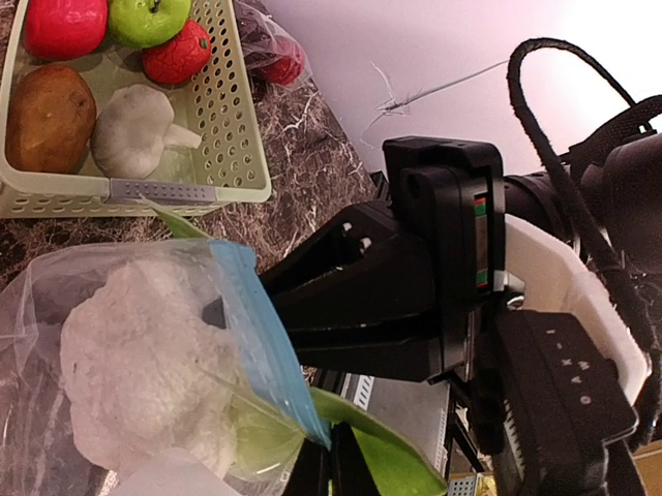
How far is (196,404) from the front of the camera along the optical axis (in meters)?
0.103

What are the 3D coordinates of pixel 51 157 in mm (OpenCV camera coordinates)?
(-163, -55, 165)

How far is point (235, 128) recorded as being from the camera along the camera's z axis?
0.298 m

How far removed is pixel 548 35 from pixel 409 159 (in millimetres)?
649

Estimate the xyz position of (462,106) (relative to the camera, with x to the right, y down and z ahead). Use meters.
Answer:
(0.284, -0.287, 0.640)

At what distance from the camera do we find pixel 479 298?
108 mm

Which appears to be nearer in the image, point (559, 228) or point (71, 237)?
point (559, 228)

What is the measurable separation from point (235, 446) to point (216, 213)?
0.262 metres

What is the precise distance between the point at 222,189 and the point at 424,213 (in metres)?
0.173

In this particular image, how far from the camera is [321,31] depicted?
61.7 centimetres

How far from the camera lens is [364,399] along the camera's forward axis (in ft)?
1.546

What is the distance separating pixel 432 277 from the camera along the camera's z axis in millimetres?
102

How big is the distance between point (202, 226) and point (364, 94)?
1.694 feet

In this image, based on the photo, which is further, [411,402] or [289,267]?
[411,402]

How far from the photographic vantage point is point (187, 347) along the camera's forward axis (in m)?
0.106

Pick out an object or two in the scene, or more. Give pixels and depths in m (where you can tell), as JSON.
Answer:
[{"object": "cauliflower", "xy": [146, 373], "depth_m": 0.101}, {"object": "blue zipper strip", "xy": [260, 331]}, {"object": "potato", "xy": [47, 116], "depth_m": 0.158}, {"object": "green apple", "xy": [148, 19], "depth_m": 0.212}, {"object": "pale lattice basket", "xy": [156, 190], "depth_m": 0.190}, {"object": "red apple", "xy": [65, 25], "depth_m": 0.168}]

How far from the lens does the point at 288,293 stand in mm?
114

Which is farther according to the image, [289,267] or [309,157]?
[309,157]
